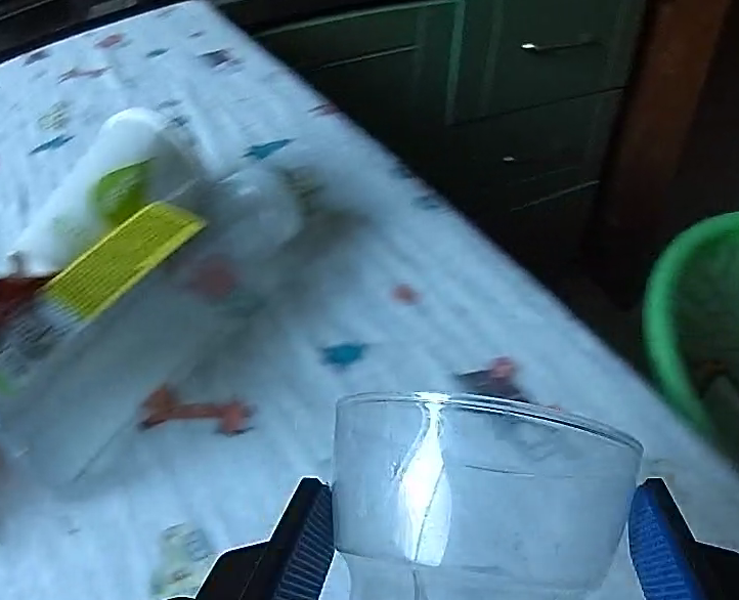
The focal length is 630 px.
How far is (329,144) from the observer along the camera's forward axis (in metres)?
0.373

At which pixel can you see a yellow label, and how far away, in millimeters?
(120, 259), 222 millimeters

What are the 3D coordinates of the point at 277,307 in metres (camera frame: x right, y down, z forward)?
(-0.041, 0.003, 0.278)

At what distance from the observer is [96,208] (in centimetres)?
24.5

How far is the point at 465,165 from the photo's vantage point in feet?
3.189

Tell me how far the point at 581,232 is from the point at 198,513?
3.929ft

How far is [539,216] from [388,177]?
874 mm

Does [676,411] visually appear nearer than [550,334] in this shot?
Yes

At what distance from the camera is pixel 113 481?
0.217 metres

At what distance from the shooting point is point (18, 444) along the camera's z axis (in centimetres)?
18.6

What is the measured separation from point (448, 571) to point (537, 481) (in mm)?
20

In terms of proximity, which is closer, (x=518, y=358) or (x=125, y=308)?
(x=125, y=308)

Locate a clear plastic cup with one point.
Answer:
(479, 542)

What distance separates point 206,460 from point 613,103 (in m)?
1.050

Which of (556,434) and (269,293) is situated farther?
(269,293)

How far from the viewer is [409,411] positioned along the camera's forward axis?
10.0 cm

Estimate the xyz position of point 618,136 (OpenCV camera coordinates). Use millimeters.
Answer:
(477, -327, 1141)

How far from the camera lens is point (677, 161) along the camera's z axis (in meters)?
1.048

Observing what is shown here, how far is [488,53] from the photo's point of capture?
844 millimetres
